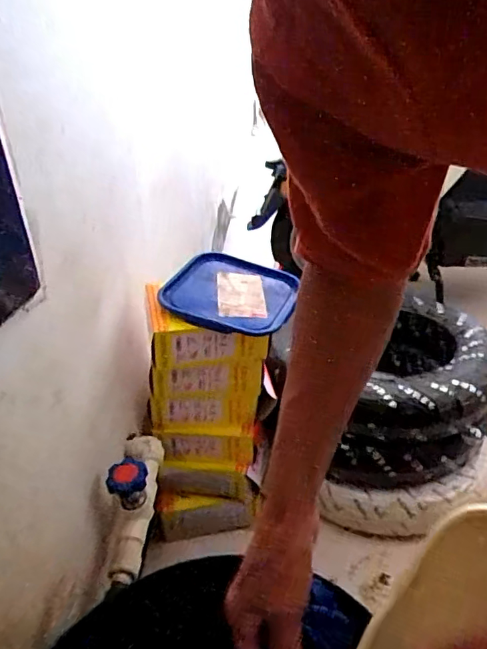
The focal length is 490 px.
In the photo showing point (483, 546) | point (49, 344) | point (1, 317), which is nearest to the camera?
point (483, 546)

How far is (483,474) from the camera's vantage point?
0.891 meters

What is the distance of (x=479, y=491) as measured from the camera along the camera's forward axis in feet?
2.861

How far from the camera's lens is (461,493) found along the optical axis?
0.865m

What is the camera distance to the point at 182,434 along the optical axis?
87.8 cm

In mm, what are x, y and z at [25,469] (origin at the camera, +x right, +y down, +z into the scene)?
(-209, 139, 493)

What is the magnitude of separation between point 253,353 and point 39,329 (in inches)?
13.71

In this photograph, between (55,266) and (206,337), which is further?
(206,337)

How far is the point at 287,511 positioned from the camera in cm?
36.0

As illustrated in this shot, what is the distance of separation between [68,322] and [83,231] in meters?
0.125

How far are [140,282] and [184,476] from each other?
367 mm

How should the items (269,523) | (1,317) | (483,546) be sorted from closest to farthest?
(483,546), (269,523), (1,317)

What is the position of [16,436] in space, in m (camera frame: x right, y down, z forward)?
(-0.212, 0.105, 0.482)

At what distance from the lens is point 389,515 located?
0.853 metres

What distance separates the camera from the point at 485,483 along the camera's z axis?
34.87 inches

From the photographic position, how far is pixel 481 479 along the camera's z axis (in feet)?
2.906

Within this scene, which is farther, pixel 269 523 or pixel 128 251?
pixel 128 251

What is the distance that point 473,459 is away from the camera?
89.4cm

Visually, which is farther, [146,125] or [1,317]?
[146,125]

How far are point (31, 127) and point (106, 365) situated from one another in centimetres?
33.9

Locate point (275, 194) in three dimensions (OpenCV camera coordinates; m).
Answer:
(0.103, -0.409, 1.533)

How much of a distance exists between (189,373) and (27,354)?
1.075ft

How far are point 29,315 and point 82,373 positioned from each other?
0.527 ft
